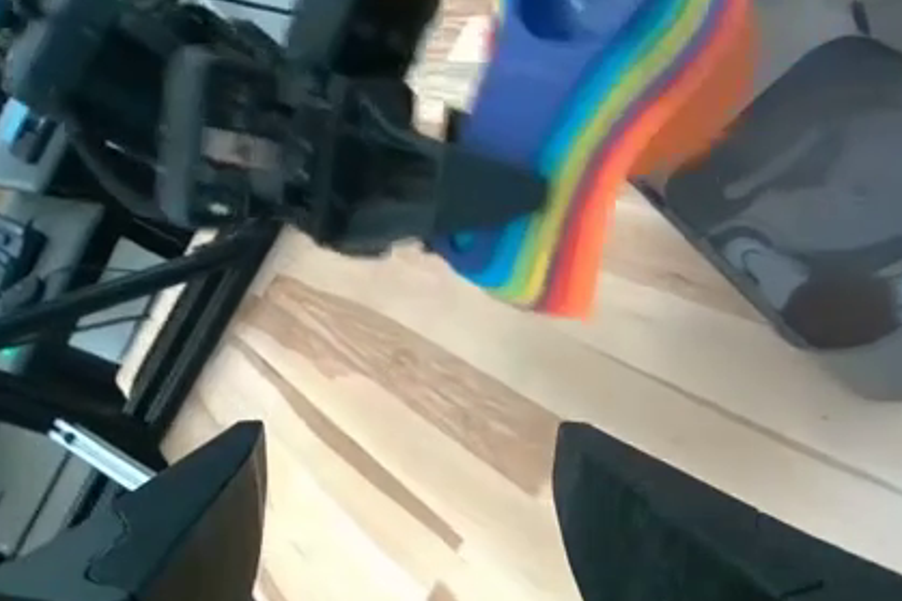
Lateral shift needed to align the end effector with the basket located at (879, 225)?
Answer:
right 9.0 in
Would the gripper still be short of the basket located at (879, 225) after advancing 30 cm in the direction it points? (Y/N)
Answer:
N
